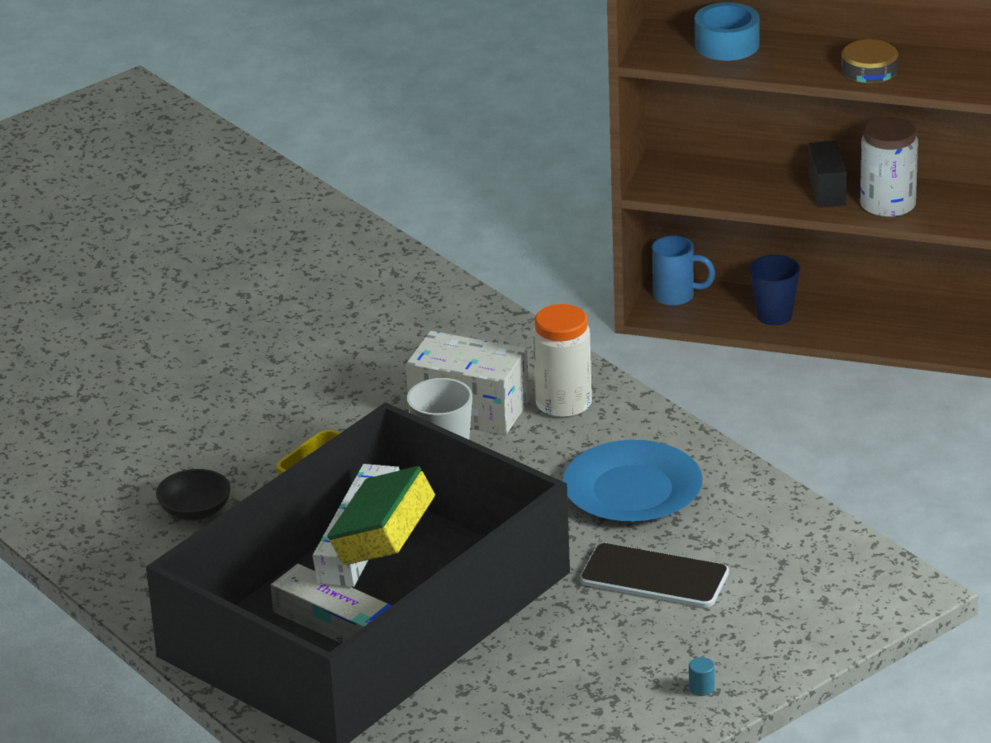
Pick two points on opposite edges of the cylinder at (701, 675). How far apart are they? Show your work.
Actual span: about 3.9 cm
Edge pixels: (701, 657), (701, 695)
Apparent span = 695 - 657 = 38 px
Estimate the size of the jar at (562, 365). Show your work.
Actual span: about 13.2 cm
Edge pixels: (560, 304), (564, 417)
Apparent span = sqrt((564 - 560)^2 + (417 - 304)^2) = 113 px
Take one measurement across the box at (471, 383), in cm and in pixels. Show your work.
Actual span: about 14.5 cm
Edge pixels: (407, 371), (528, 394)
Apparent span = sqrt((528 - 407)^2 + (394 - 371)^2) = 123 px
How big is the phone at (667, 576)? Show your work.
Actual span: about 15.2 cm
Edge pixels: (587, 562), (722, 587)
Apparent span = sqrt((722 - 587)^2 + (587 - 562)^2) = 137 px
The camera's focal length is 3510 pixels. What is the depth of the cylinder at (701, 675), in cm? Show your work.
Distance = focal length * actual span / apparent span = 3510 * 3.9 / 38 = 360.2 cm
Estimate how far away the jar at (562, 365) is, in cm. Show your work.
Distance = focal length * actual span / apparent span = 3510 * 13.2 / 113 = 410.0 cm
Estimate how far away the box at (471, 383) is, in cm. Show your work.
Distance = focal length * actual span / apparent span = 3510 * 14.5 / 123 = 413.8 cm
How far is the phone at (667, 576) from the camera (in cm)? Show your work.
Distance = focal length * actual span / apparent span = 3510 * 15.2 / 137 = 389.4 cm
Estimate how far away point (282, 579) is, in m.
3.778
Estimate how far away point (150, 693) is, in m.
4.919
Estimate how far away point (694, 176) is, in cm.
554.7
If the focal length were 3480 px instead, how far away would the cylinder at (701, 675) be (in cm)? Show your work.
Distance = focal length * actual span / apparent span = 3480 * 3.9 / 38 = 357.2 cm
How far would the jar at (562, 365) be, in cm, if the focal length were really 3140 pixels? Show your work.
Distance = focal length * actual span / apparent span = 3140 * 13.2 / 113 = 366.8 cm
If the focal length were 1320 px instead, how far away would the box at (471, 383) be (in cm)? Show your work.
Distance = focal length * actual span / apparent span = 1320 * 14.5 / 123 = 155.6 cm
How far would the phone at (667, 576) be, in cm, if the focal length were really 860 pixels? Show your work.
Distance = focal length * actual span / apparent span = 860 * 15.2 / 137 = 95.4 cm
